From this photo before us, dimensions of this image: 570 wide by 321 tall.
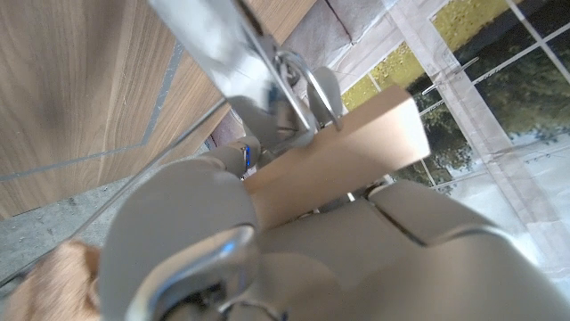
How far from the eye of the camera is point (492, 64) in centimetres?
30.2

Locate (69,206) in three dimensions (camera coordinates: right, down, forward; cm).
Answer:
(-60.2, 10.8, 56.6)

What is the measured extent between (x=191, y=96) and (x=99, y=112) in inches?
6.96

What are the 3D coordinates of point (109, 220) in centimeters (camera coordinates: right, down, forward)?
(-52.9, 15.7, 61.2)

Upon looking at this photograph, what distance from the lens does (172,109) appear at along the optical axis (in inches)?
18.87

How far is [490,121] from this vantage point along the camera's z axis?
1.030 feet

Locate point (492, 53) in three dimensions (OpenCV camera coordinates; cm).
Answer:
(32.0, -15.5, 30.0)

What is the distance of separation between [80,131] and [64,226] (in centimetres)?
35.1

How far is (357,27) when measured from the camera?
0.407 metres

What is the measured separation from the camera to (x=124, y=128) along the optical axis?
0.440 metres

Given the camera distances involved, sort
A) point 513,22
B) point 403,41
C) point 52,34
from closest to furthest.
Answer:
point 52,34 < point 513,22 < point 403,41

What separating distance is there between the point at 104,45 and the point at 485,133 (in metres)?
0.574

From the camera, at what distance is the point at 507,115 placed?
29.9cm

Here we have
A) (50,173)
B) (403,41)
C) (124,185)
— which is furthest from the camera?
(124,185)

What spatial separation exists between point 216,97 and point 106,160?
316 mm

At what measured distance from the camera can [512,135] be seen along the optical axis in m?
0.299

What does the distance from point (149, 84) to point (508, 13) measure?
0.573 m

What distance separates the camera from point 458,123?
344 millimetres

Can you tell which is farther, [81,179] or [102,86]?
[81,179]

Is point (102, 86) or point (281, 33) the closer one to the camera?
point (102, 86)

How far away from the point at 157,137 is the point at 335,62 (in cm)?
50.7

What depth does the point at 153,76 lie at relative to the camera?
355 mm

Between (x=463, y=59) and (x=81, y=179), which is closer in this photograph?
(x=463, y=59)
